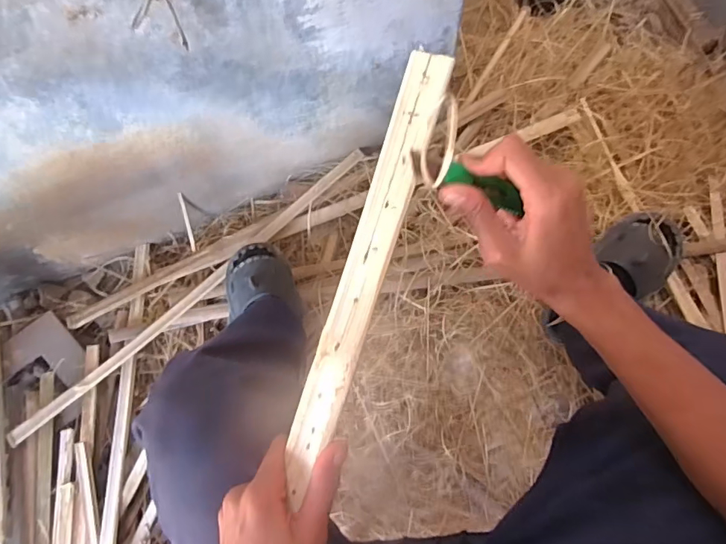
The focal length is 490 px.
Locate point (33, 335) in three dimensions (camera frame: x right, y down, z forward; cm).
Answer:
(-66.6, 12.9, 98.3)

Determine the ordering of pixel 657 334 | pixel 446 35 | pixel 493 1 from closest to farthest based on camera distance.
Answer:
pixel 657 334 < pixel 446 35 < pixel 493 1

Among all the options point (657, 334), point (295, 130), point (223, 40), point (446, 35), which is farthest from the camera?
point (295, 130)

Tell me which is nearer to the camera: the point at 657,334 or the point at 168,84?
the point at 657,334

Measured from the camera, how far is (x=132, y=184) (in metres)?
0.88

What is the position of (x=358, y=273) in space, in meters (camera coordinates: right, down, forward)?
(-0.004, 0.001, 0.355)

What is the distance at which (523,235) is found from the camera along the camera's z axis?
351 mm

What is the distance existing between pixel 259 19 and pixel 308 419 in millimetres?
562

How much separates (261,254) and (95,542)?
0.57 meters

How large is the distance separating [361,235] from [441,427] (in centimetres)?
62.7

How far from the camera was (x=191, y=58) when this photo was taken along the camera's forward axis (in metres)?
0.69

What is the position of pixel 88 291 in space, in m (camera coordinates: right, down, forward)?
(-0.592, 0.043, 1.047)

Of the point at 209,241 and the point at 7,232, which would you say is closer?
the point at 7,232

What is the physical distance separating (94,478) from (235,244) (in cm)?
49.7

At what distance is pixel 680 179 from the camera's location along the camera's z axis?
936mm

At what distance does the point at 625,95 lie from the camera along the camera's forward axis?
1.01 m

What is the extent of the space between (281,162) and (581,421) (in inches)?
28.61

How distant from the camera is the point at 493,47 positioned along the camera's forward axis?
3.661 ft

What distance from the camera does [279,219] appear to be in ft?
3.30

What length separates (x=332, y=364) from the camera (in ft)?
1.17

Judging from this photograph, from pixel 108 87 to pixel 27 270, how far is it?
503 mm

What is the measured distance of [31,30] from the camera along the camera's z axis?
0.57 m

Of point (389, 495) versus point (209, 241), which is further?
point (209, 241)
